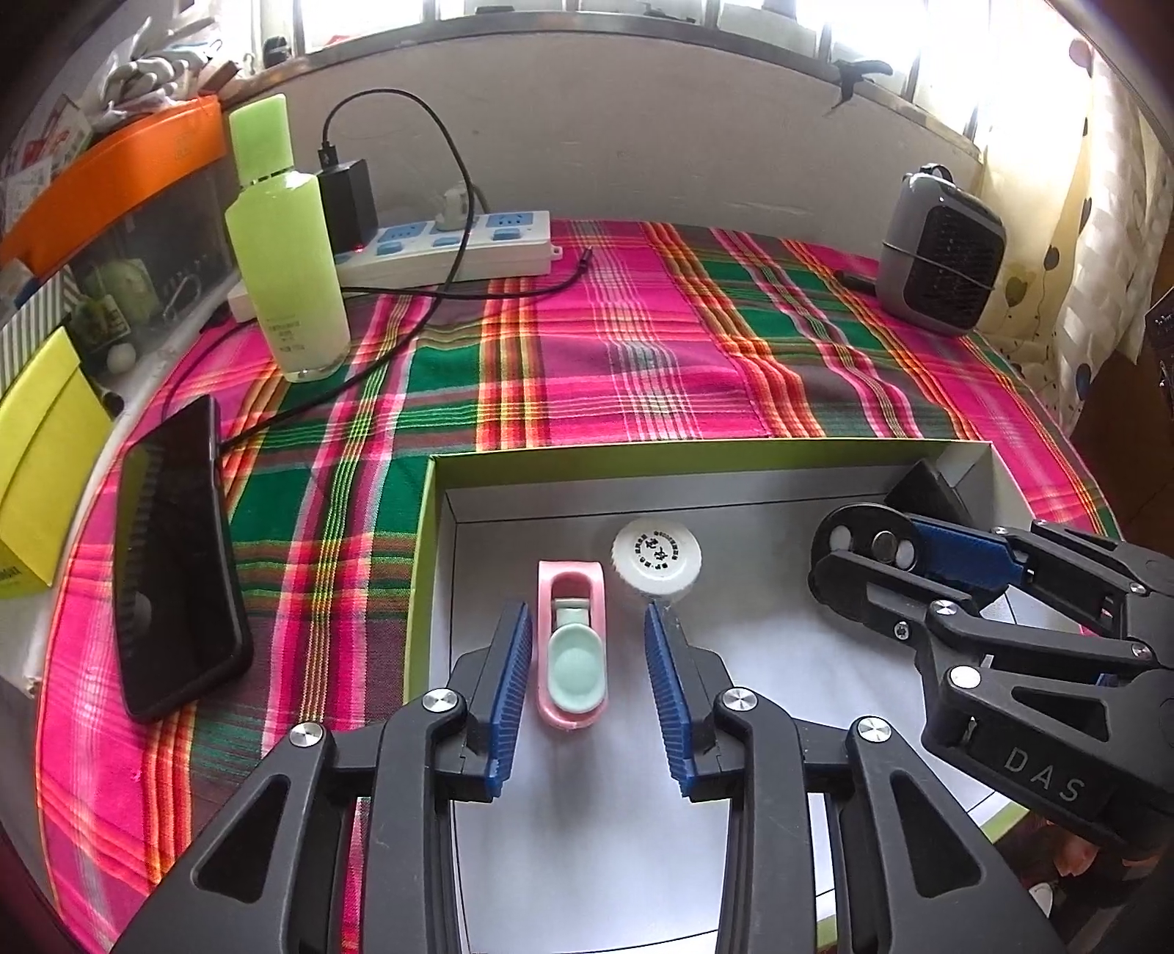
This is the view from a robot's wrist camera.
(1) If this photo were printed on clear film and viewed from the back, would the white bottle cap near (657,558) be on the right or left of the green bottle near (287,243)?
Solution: Left
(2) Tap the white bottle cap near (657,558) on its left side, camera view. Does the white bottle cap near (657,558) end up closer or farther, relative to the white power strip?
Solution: Farther
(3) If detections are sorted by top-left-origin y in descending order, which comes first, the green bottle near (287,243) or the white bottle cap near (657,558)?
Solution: The white bottle cap
